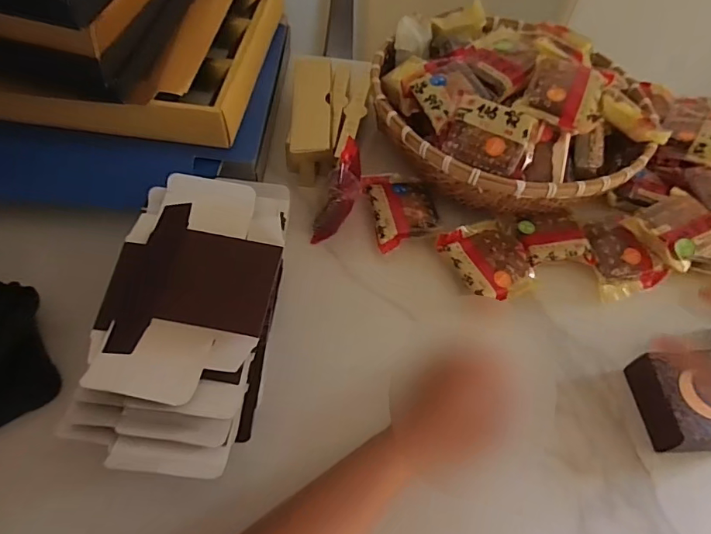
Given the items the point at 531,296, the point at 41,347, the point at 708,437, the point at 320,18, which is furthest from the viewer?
the point at 320,18

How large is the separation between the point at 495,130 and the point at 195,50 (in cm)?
36.2

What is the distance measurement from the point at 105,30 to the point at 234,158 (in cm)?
17.0

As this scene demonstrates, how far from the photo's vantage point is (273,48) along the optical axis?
2.213 feet

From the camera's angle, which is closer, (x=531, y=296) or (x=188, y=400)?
(x=188, y=400)

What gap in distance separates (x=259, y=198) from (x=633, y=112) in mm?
437

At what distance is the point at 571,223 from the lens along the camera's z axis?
1.912 feet

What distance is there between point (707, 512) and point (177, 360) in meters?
0.494

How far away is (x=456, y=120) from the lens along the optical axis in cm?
53.5

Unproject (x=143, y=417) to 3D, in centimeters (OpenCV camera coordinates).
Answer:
(-16.9, 12.0, 38.3)

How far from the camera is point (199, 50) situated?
57.2 cm

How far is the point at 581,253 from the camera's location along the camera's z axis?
0.557m

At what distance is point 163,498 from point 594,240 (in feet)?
1.797

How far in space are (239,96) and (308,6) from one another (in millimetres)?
526

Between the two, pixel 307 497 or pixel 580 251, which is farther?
pixel 580 251

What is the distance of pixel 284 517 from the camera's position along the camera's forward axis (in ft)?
1.220

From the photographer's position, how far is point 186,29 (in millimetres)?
587

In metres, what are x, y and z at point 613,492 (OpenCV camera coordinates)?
(0.240, 0.209, 0.447)

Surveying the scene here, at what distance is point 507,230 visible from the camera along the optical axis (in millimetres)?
585

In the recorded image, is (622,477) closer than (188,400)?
No

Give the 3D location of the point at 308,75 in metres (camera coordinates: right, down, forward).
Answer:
(-0.063, -0.257, 0.647)

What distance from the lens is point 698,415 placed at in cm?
44.3

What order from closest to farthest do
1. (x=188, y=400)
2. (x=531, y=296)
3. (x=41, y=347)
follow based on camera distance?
1. (x=188, y=400)
2. (x=41, y=347)
3. (x=531, y=296)
